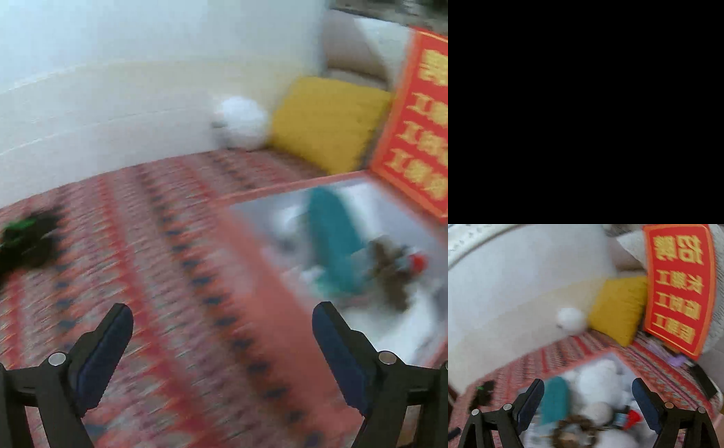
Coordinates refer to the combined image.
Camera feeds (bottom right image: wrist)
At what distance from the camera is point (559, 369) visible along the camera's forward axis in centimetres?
38.9

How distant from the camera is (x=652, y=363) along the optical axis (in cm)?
45.5

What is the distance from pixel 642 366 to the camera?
46.0cm

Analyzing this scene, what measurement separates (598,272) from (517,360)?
0.783 metres

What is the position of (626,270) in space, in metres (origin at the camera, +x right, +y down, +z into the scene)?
(0.258, -0.427, 0.731)

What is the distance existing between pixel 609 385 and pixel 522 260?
2.625ft

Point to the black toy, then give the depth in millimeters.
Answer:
(483,391), 457 millimeters

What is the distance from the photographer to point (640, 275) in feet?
2.075

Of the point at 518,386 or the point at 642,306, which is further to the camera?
the point at 642,306

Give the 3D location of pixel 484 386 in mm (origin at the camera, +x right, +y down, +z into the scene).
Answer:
(-556, 258, 500)

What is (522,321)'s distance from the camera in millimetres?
741

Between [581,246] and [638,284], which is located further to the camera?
[581,246]

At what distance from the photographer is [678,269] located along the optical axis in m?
0.338

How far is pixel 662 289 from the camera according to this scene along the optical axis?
1.465 feet

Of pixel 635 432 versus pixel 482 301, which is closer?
pixel 635 432

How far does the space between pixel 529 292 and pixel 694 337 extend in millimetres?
862

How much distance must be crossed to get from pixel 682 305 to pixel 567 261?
2.245 ft

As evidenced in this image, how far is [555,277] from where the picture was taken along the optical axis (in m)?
0.729
